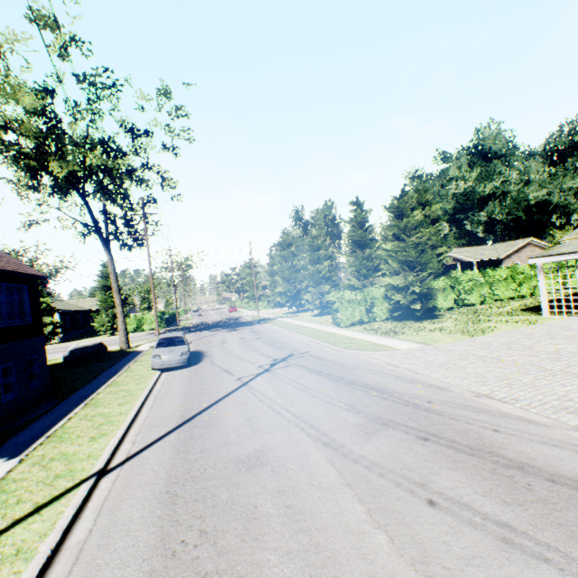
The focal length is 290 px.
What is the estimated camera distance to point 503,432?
18.9 feet

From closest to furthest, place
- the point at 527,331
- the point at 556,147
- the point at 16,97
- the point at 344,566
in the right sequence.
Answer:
the point at 344,566 → the point at 527,331 → the point at 16,97 → the point at 556,147

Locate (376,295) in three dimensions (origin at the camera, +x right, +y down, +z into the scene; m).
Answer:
(6.92, 0.54, 22.94)

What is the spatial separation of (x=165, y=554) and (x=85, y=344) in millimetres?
24665

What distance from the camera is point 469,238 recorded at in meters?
66.3

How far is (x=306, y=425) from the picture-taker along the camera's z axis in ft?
23.3

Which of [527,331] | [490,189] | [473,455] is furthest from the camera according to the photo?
[490,189]

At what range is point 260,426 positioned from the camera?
7344mm

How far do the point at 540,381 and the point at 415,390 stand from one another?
3.25 m

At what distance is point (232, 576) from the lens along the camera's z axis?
348 cm

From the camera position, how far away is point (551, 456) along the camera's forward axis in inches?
192

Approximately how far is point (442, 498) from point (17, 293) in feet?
63.6

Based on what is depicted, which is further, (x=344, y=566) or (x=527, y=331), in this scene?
(x=527, y=331)

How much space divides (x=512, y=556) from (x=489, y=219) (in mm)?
67957

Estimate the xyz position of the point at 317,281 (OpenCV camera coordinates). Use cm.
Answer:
(327, -88, 3319)

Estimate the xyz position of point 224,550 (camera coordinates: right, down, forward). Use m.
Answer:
(-0.86, 3.49, 3.86)

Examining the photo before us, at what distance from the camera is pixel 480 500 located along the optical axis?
4.14 meters

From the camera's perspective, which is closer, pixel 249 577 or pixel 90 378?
pixel 249 577

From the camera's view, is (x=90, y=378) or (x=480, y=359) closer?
(x=480, y=359)

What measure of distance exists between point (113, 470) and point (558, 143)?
7209 cm

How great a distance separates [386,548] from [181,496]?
344 cm

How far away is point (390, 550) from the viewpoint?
11.7 feet

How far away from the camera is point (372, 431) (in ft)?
21.2
